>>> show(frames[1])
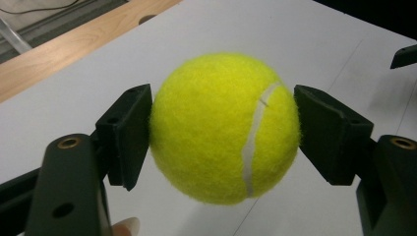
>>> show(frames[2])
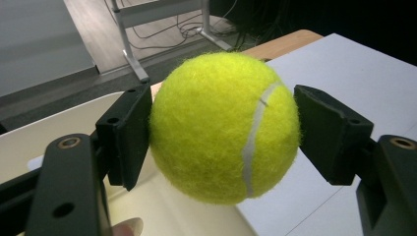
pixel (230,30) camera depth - 85.2 inches
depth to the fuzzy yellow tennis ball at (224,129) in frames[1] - 3.2 inches
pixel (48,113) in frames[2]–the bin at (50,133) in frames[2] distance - 56.4 inches
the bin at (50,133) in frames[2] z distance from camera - 8.2 inches
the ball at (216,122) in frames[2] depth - 3.2 inches
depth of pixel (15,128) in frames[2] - 49.8 inches
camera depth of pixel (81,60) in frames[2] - 61.3 inches
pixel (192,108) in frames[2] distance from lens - 3.3 inches
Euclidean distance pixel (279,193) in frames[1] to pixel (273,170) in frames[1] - 5.7 inches
